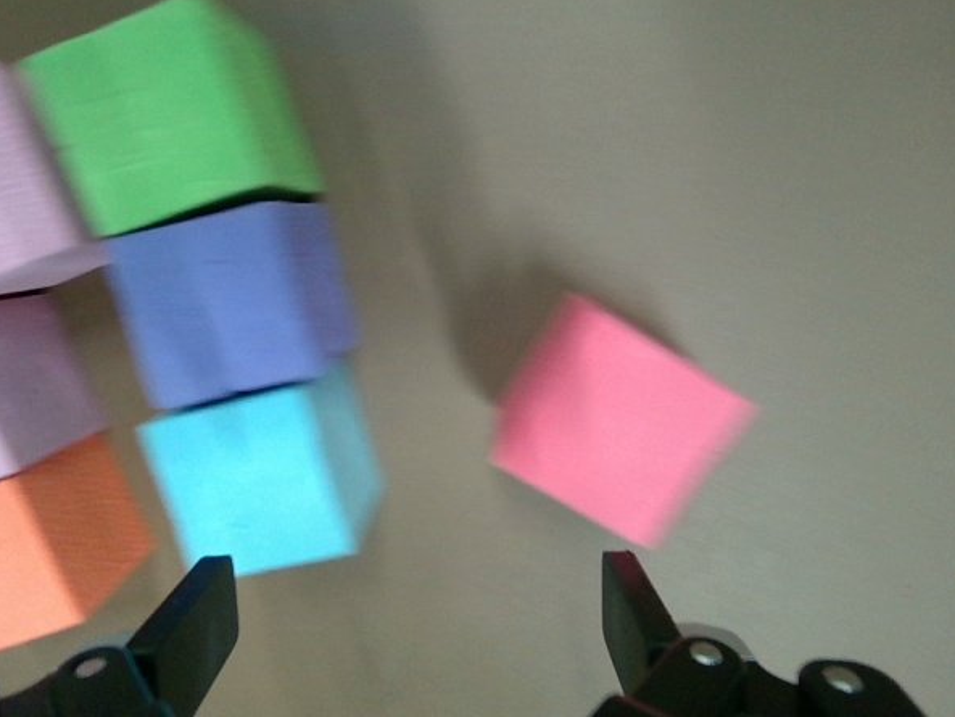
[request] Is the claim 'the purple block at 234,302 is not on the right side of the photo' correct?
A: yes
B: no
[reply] A: yes
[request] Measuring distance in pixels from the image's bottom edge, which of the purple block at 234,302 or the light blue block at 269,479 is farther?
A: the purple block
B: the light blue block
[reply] A: the purple block
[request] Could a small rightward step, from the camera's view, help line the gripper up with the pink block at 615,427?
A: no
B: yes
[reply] B: yes
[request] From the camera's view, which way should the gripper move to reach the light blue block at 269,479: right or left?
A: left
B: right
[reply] A: left
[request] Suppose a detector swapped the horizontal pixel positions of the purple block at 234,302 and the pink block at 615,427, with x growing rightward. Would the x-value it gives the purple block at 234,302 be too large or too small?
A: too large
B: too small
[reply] A: too large
